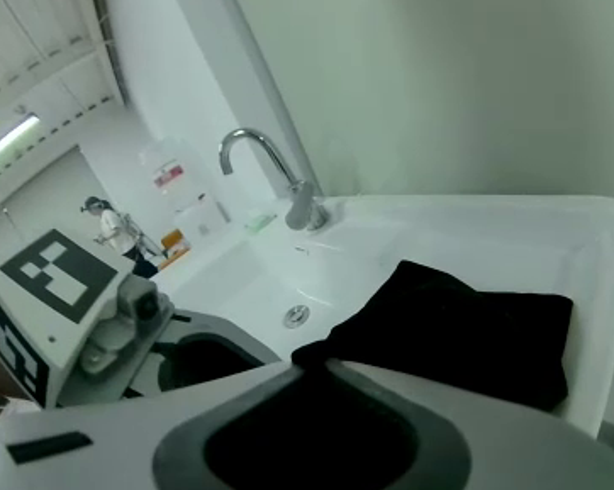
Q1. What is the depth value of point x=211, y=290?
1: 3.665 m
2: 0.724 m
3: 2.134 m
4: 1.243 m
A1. 2

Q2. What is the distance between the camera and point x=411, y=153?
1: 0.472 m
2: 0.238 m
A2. 1

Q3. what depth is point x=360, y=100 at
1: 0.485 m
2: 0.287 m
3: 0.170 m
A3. 1

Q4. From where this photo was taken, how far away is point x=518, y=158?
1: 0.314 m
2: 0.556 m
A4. 1

